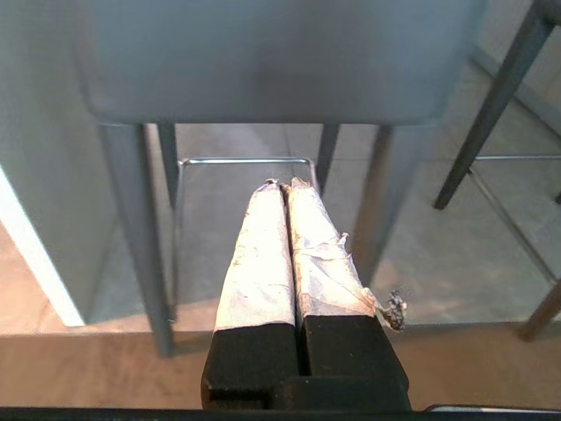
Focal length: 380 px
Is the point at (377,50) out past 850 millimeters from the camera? no
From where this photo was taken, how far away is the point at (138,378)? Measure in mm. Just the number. 693
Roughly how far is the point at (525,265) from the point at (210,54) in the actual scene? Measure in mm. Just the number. 981
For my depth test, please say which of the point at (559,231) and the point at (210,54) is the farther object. point at (559,231)
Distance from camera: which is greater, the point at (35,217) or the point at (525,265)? point at (525,265)
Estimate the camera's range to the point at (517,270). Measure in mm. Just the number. 978
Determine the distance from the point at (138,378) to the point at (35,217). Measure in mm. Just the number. 353
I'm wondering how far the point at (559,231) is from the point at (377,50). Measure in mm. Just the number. 1027
